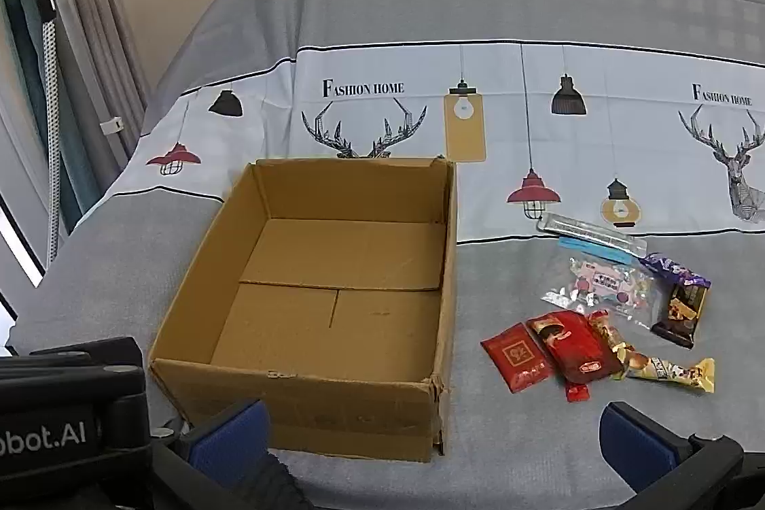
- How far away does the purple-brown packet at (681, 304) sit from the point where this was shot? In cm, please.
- 59.7 centimetres
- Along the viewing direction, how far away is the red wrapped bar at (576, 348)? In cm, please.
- 56.1 centimetres
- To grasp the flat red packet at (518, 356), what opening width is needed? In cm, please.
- 5.6 centimetres
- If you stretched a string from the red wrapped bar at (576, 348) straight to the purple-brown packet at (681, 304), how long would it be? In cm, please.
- 16.5 centimetres
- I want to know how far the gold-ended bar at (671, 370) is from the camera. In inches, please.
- 20.5 inches
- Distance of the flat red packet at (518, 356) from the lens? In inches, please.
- 22.3 inches
